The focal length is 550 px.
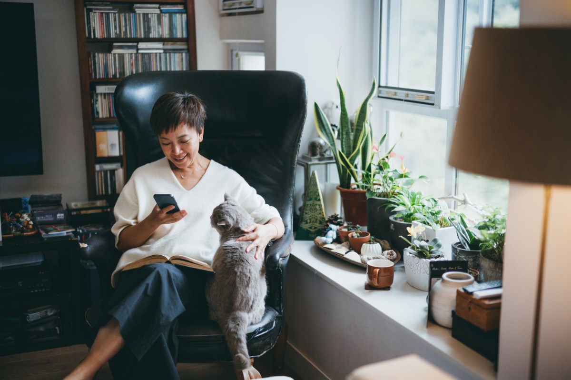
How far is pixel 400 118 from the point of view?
9.04 ft

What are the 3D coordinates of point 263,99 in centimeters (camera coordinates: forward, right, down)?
(237, -9, -39)

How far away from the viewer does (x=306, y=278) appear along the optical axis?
2482 mm

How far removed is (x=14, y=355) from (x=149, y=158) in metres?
1.32

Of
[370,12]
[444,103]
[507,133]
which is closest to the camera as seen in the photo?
[507,133]

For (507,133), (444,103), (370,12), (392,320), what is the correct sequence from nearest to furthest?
1. (507,133)
2. (392,320)
3. (444,103)
4. (370,12)

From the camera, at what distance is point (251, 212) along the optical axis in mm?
2180

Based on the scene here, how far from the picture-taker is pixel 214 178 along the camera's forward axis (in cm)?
219

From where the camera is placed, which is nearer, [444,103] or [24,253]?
[444,103]

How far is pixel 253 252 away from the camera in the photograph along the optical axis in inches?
75.5

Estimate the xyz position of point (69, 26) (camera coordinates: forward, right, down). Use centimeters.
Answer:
(347, -136, -102)

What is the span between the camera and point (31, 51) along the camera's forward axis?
122 inches

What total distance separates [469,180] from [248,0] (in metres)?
1.52

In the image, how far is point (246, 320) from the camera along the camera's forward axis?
186 cm

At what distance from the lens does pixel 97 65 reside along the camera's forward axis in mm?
3430

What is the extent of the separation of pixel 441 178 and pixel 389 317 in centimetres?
88

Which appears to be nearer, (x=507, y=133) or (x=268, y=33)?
(x=507, y=133)

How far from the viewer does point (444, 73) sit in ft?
7.75

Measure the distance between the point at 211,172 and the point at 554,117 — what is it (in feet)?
4.86

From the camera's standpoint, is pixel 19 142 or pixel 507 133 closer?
pixel 507 133

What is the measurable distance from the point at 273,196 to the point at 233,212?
0.43m

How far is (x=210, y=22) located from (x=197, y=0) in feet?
0.52

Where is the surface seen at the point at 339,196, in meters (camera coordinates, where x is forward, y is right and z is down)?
(2.78, 0.27, 0.03)
